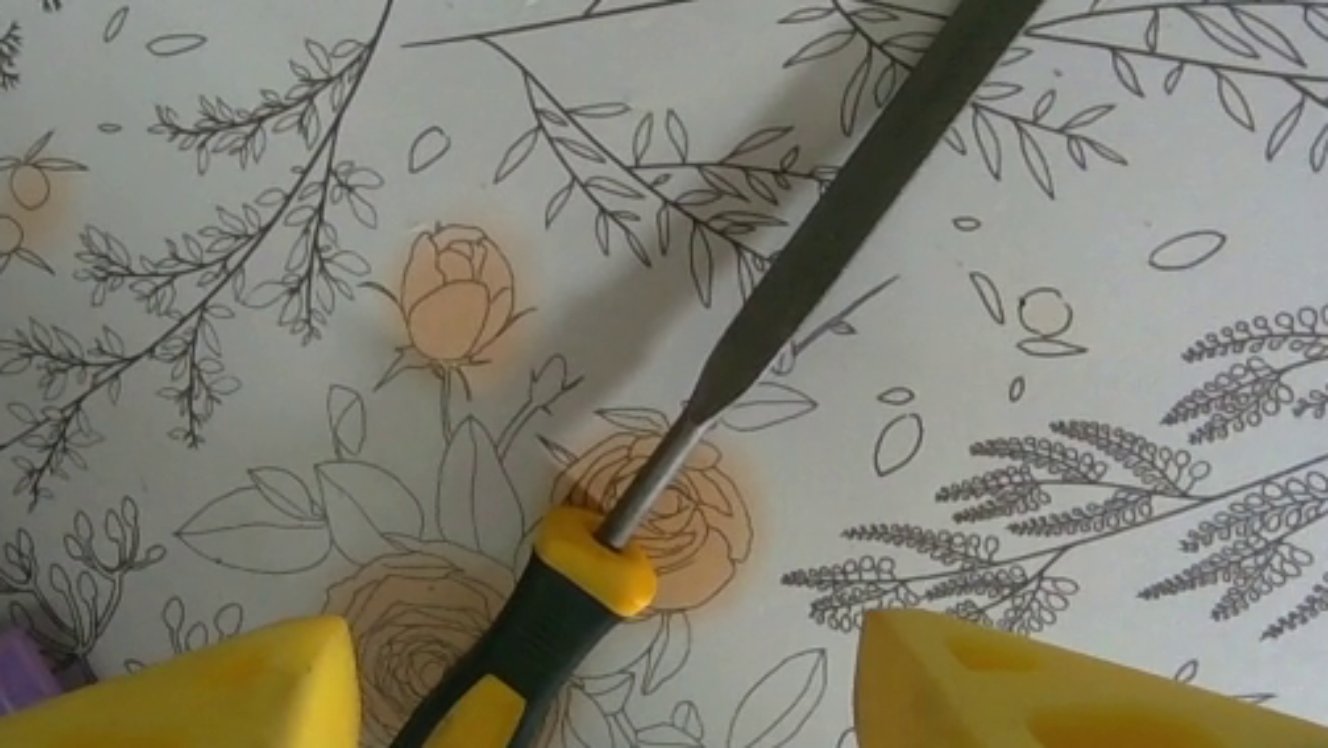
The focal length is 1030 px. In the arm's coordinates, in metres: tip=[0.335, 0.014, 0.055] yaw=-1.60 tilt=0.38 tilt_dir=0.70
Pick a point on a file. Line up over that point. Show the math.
File: at (931, 88)
Where the gripper would land: (689, 493)
Error right in the picture ~ 0.028 m
Error up in the picture ~ 0.052 m
Picture right, in the arm's axes = (cos(yaw), sin(yaw)) = (cos(-1.60), sin(-1.60)) = (-0.029, -1.000)
Picture up, in the arm's axes = (-sin(yaw), cos(yaw)) = (1.000, -0.029)
Move = error right * picture right + error up * picture up = 0.028 * (-0.029, -1.000) + 0.052 * (1.000, -0.029) = (0.051, -0.030) m
New position = tip + move = (0.335, 0.014) + (0.051, -0.030) = (0.386, -0.016) m
Distance to move = sqrt(0.051**2 + (-0.030)**2) = 0.059 m
Lined up to begin with (within 0.02 m)? 0.059 >= 0.02, so no
